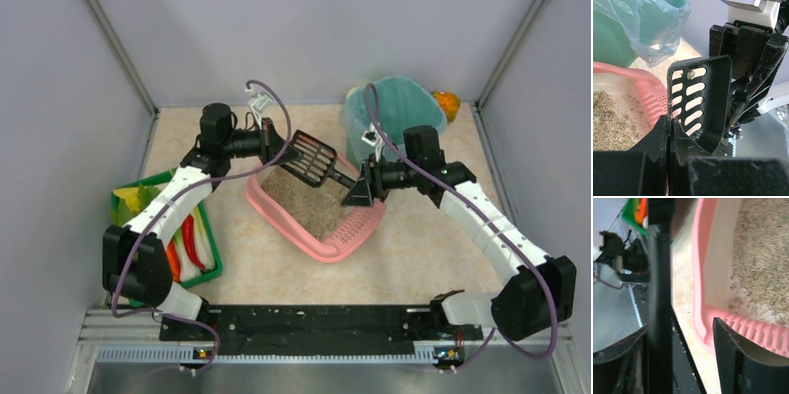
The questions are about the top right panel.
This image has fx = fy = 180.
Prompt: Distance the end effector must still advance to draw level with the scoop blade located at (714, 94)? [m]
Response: About 0.043 metres.

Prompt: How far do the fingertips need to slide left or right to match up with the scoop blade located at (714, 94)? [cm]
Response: Roughly 5.0 centimetres right for the scoop blade located at (714, 94).

